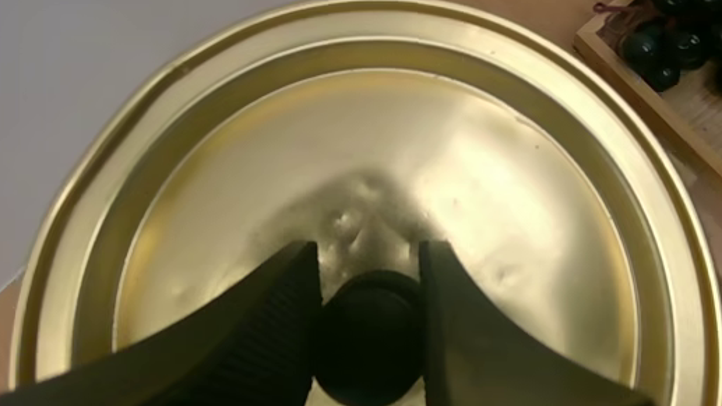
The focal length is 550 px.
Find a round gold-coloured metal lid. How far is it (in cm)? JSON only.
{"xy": [366, 126], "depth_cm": 15.0}
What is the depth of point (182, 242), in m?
0.144
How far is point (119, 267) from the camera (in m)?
0.141
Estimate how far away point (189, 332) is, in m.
0.079
